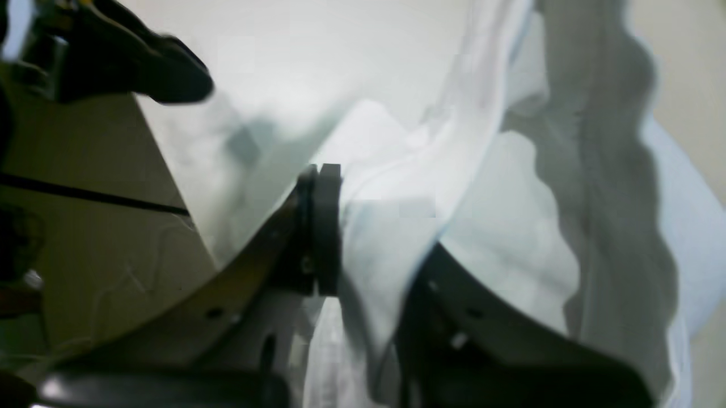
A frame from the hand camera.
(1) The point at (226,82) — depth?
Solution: 0.304 metres
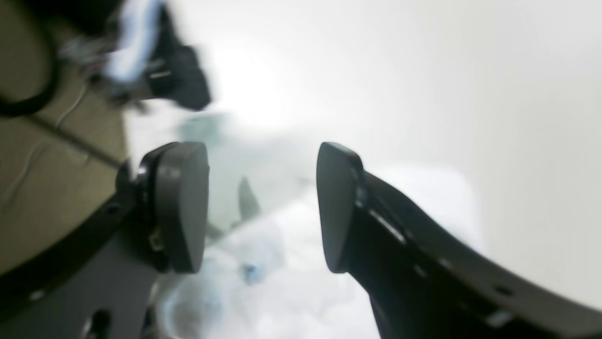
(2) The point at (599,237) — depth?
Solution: 0.259 metres
